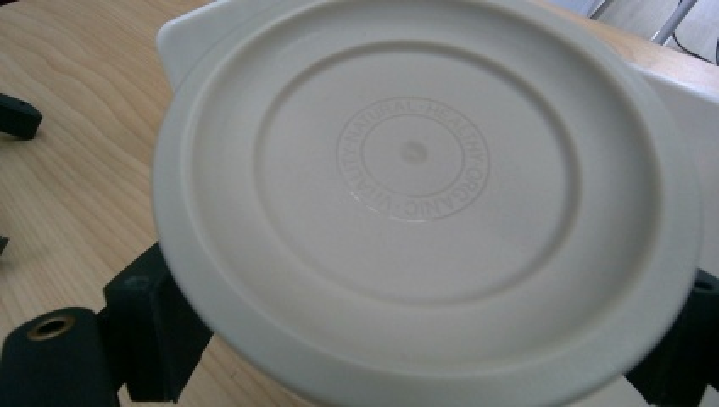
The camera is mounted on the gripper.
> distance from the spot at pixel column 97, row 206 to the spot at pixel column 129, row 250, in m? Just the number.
0.040
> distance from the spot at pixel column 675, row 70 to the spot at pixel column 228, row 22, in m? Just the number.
0.371
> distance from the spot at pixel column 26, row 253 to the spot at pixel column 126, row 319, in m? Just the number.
0.183
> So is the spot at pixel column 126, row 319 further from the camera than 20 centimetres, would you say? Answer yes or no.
No.
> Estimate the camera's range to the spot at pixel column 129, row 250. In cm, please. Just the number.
19.5
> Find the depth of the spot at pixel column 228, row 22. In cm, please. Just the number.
17.9
